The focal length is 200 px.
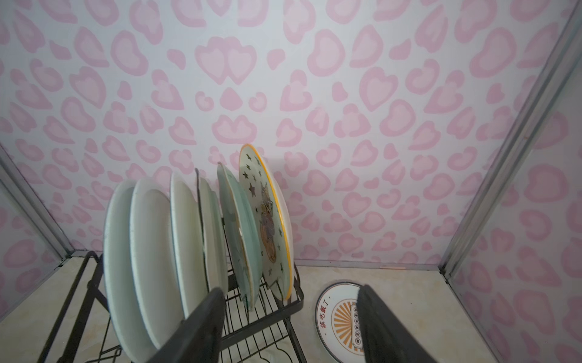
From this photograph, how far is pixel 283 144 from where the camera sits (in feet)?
1.551

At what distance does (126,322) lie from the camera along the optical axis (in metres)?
0.169

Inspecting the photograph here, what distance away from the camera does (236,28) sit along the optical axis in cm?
37.7

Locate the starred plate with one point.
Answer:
[267, 214]

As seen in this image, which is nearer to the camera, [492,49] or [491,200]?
[492,49]

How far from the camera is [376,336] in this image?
0.071 meters

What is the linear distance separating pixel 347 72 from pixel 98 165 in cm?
63.5

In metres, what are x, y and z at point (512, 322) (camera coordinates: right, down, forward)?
(0.489, 0.286, 0.444)

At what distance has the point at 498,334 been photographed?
47.0 cm

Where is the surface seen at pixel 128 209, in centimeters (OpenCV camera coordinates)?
(-15.8, 2.4, 19.8)

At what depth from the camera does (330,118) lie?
440 mm

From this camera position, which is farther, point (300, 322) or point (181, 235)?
point (300, 322)

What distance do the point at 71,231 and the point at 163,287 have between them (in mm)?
711

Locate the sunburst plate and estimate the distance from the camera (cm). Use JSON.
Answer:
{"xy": [338, 317], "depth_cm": 47.6}

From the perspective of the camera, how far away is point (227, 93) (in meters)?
0.429

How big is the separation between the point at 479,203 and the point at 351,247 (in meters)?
0.327

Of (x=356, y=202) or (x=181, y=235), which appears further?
(x=356, y=202)

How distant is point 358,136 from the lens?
1.487 feet

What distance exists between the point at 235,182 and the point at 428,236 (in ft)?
1.904
